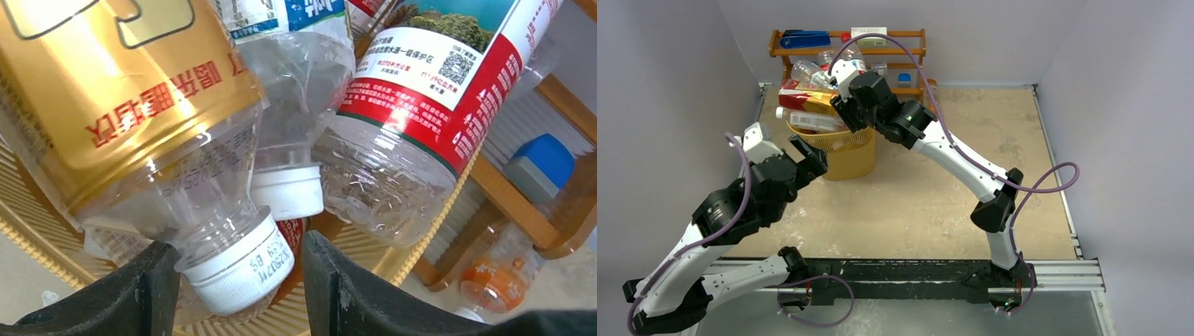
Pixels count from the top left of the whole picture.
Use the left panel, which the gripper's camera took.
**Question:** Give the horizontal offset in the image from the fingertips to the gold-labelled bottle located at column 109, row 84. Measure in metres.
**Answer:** 0.026 m to the left.

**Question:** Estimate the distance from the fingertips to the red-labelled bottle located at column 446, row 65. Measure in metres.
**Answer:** Approx. 0.102 m.

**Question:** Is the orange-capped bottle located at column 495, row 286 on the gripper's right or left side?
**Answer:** Right.

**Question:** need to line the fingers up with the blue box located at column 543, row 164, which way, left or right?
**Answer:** Right.

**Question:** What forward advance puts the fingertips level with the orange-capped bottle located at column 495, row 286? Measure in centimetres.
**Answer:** Approx. 12.1 cm.

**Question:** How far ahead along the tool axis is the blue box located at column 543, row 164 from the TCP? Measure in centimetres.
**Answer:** Approx. 15.7 cm.

